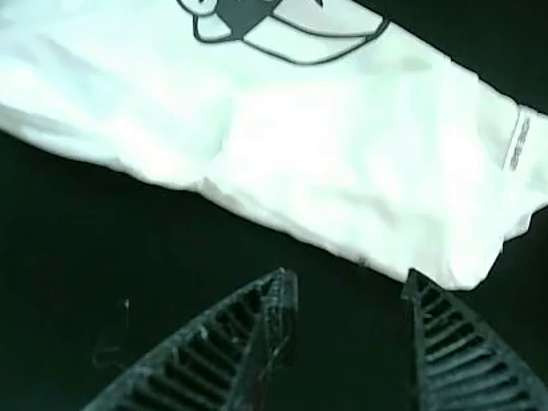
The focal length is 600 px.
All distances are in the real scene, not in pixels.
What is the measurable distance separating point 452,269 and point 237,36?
17.0 centimetres

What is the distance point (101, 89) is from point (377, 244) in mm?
166

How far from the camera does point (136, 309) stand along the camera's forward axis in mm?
319

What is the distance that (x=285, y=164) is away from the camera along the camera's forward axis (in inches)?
12.46

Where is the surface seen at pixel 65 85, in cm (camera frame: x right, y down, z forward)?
(-10.9, -6.3, 32.5)

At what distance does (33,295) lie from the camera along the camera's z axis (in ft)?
1.053

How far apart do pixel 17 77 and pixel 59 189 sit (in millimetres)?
62

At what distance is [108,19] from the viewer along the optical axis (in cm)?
33.5

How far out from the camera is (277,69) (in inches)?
12.94

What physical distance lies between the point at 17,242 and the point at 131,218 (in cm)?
5.9

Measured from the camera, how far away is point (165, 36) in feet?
1.093

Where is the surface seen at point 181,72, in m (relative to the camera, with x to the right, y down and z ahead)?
(-0.050, -0.072, 0.328)

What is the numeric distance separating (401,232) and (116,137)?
0.511 feet

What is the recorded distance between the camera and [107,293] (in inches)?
12.61

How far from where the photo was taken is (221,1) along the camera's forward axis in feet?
1.103

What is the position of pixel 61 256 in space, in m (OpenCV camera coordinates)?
(-0.110, 0.026, 0.323)

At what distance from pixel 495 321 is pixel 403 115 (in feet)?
0.393

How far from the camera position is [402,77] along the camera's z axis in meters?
0.325
